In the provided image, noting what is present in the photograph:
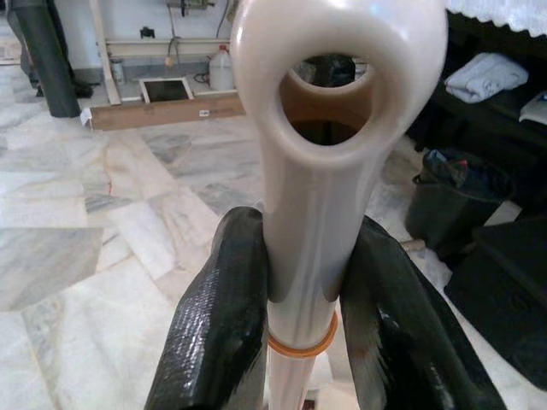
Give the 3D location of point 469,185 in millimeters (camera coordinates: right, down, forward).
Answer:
(586, -60, 1065)

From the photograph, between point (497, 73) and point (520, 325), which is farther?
point (497, 73)

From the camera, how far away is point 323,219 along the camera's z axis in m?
0.066

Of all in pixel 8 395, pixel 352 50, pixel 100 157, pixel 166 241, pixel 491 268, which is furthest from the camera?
pixel 100 157

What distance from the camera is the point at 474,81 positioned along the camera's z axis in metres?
1.130

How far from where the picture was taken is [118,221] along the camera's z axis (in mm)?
1127

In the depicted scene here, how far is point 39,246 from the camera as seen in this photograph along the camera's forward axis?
1.013 m

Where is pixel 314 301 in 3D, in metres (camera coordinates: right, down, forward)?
(0.009, 0.024, 0.088)

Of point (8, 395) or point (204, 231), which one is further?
point (204, 231)

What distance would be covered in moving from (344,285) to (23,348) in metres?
0.985

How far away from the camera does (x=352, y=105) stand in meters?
0.064

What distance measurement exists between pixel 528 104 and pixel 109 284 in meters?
1.337

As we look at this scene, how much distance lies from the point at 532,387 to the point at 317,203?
110.2cm

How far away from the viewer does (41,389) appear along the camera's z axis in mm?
740

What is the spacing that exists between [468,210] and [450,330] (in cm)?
110.6

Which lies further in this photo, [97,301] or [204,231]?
[204,231]

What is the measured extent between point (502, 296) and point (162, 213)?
102.5 cm

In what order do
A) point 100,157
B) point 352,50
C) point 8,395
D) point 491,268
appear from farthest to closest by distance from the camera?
point 100,157
point 491,268
point 8,395
point 352,50

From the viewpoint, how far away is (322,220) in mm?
66

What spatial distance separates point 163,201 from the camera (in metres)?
1.229

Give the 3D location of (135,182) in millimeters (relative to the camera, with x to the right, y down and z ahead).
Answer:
(-534, -85, 1291)

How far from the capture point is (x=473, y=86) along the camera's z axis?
112.8 cm
